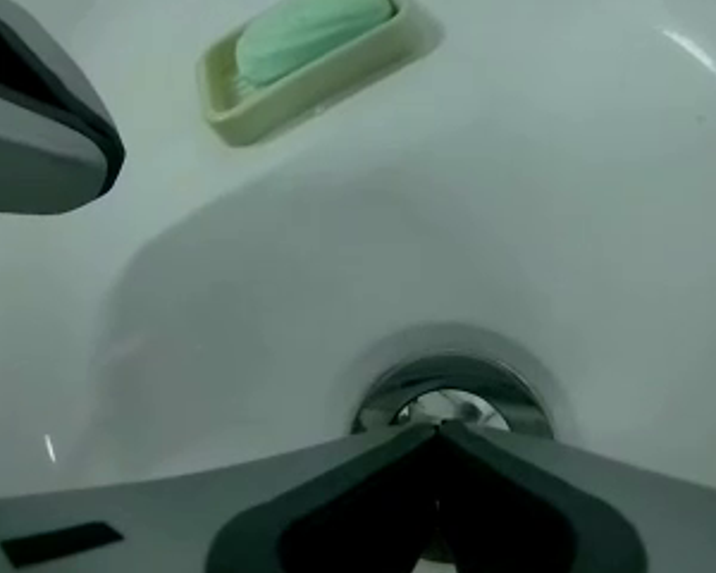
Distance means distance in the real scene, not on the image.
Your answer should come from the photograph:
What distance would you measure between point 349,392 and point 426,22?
175 millimetres

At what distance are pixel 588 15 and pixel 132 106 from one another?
0.999ft

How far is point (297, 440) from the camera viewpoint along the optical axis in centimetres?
13.1

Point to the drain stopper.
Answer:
(447,409)

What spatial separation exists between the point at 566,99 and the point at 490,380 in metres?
0.114

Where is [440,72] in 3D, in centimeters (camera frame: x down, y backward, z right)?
(-9.6, -14.1, 3.4)

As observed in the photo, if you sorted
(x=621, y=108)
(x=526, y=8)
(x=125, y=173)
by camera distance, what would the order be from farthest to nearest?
(x=125, y=173) → (x=526, y=8) → (x=621, y=108)

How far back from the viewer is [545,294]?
4.13 inches

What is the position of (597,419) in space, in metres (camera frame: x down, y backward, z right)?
(0.042, -0.090, 0.069)

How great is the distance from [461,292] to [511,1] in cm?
15.1

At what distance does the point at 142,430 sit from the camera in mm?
164

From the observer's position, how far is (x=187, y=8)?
26.1 centimetres

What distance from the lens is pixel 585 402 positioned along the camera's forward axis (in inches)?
3.64

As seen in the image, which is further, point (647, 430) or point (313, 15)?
point (313, 15)

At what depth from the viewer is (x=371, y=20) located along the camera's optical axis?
14.2cm

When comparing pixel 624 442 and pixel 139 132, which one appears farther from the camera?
pixel 139 132

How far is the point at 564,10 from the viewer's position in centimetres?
12.2

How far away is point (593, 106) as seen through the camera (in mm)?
109
